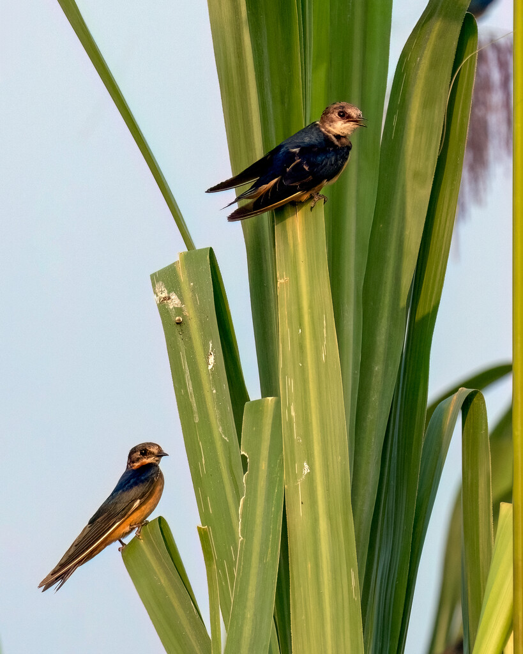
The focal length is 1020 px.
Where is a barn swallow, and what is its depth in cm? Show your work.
Pixel: (297, 165)
Opposite edges: (228, 217), (363, 117)
Span in the image = √((363 − 228)² + (217 − 117)²) = 168 px
Physical span ≈ 14.7 cm
Distance = focal length × physical span / span in the image = 1020 × 14.7 / 168 = 89.2 cm
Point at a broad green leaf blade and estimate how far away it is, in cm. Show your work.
Pixel: (204, 401)
Opposite edges: (186, 254), (227, 623)
Span in the image = √((227 − 186)² + (623 − 254)²) = 371 px
Physical span ≈ 29.5 cm
Distance = focal length × physical span / span in the image = 1020 × 29.5 / 371 = 81.1 cm
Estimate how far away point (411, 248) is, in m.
0.904
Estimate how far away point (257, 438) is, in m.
0.735
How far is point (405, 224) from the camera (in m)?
0.915
